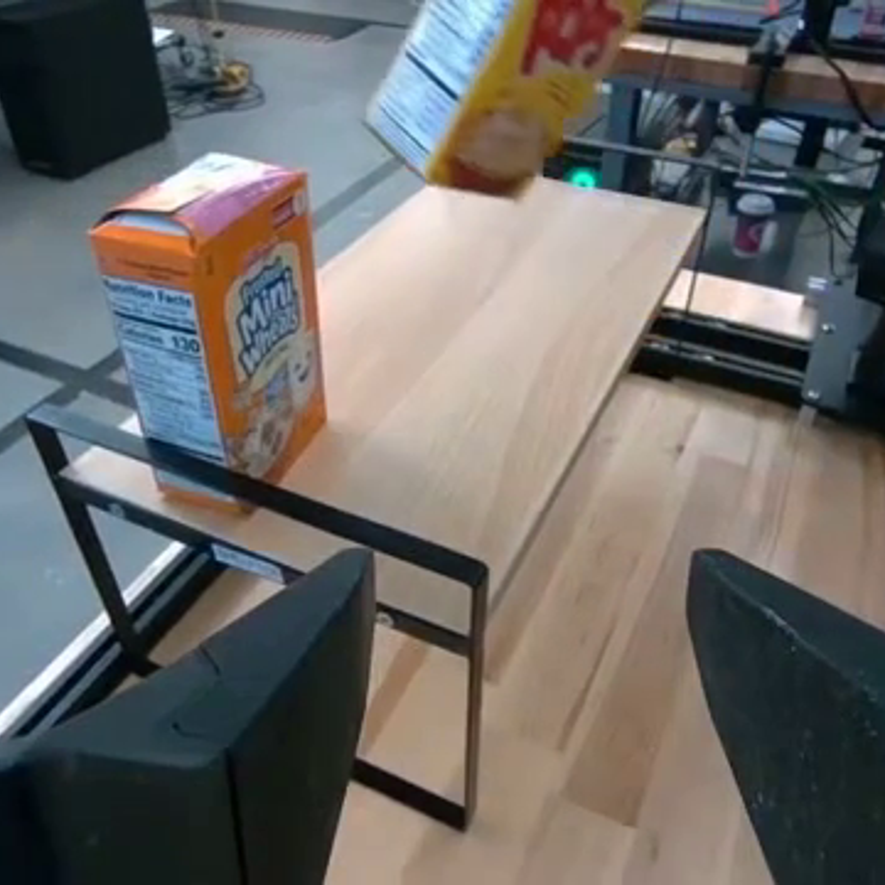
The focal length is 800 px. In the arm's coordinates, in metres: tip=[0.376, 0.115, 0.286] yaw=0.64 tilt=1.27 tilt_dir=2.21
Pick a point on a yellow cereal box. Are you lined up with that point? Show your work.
Yellow cereal box: pixel (505, 60)
Spot straight below the gripper: below the picture
Error right in the picture ≈ 0.003 m
Error up in the picture ≈ 0.241 m
Picture right, in the arm's axes = (cos(yaw), sin(yaw)) = (cos(0.64), sin(0.64)) = (0.802, 0.597)
Picture up, in the arm's axes = (-sin(yaw), cos(yaw)) = (-0.597, 0.802)
Move = error right × picture right + error up × picture up = 0.003 × (0.802, 0.597) + 0.241 × (-0.597, 0.802) = (-0.141, 0.195) m
New position = tip + move = (0.376, 0.115) + (-0.141, 0.195) = (0.235, 0.310) m
Length of the move = √((-0.141)² + 0.195²) = 0.241 m
Lined up (within 0.02 m)? 0.241 ≥ 0.02, so no
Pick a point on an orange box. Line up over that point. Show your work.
Orange box: pixel (205, 242)
Spot straight below the gripper: below the picture
Error right in the picture ≈ -0.093 m
Error up in the picture ≈ 0.163 m
Picture right, in the arm's axes = (cos(yaw), sin(yaw)) = (cos(0.64), sin(0.64)) = (0.802, 0.597)
Picture up, in the arm's axes = (-sin(yaw), cos(yaw)) = (-0.597, 0.802)
Move = error right × picture right + error up × picture up = -0.093 × (0.802, 0.597) + 0.163 × (-0.597, 0.802) = (-0.172, 0.075) m
New position = tip + move = (0.376, 0.115) + (-0.172, 0.075) = (0.204, 0.190) m
Length of the move = √((-0.172)² + 0.075²) = 0.188 m
Lined up before the move (within 0.02 m)? 0.188 ≥ 0.02, so no
